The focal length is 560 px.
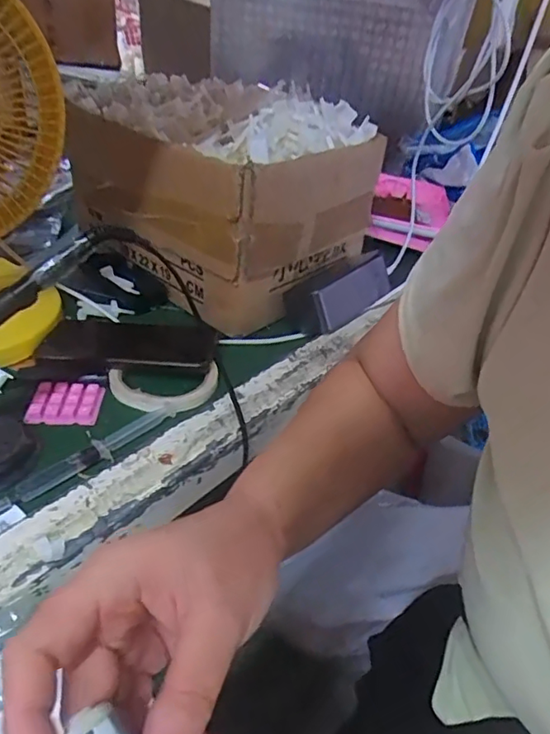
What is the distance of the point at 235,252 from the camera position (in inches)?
21.02

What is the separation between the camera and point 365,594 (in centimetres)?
71.4

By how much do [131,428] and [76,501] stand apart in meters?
0.082

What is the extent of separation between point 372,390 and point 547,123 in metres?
0.210

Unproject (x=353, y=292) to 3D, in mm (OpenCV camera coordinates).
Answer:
(89, -84, 627)

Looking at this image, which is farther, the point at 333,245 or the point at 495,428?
the point at 333,245

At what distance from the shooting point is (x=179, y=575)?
22.4 cm

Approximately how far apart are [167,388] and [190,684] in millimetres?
346

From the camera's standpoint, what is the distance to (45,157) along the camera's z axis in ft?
1.630

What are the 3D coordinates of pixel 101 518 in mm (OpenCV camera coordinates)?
(-120, 105, 387)

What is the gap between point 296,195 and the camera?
0.545 metres

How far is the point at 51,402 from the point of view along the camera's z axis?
0.484 metres

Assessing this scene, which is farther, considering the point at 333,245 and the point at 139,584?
the point at 333,245

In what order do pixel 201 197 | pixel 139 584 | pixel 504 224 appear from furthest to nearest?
pixel 201 197 > pixel 504 224 > pixel 139 584

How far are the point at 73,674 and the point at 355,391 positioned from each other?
0.248 m

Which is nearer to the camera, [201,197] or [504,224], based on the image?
[504,224]

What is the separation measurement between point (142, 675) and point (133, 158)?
1.669 ft

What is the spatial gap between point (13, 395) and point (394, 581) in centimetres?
50.5

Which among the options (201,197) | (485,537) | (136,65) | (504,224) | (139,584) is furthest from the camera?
(136,65)

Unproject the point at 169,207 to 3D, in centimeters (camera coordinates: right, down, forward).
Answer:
(-10.3, -15.6, 54.5)

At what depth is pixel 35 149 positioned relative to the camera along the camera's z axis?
47.7 centimetres

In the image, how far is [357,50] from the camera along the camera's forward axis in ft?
3.071

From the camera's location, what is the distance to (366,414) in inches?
14.94
